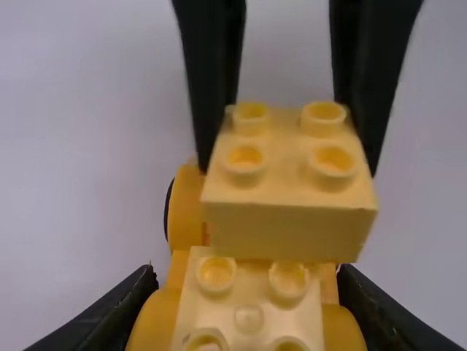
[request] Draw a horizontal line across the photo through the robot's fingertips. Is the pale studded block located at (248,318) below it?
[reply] Yes.
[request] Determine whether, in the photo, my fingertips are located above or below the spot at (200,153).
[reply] Below.
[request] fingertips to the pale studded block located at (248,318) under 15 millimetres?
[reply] No.
